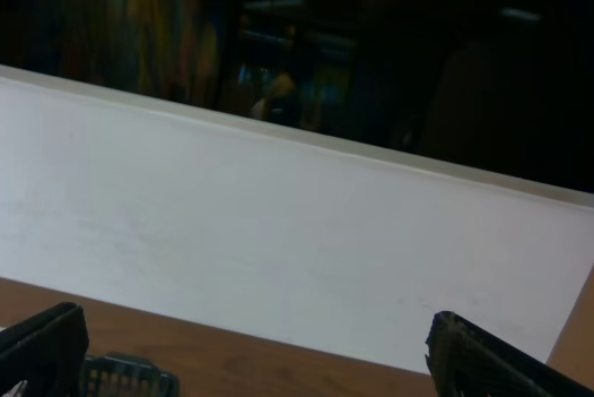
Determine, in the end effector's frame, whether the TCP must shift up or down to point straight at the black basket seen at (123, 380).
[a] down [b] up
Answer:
a
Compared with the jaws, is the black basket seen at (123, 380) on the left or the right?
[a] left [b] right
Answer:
a
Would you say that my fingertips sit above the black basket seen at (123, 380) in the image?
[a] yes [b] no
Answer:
a
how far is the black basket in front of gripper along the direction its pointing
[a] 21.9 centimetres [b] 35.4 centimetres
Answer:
a
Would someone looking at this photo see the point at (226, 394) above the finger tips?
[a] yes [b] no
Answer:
b
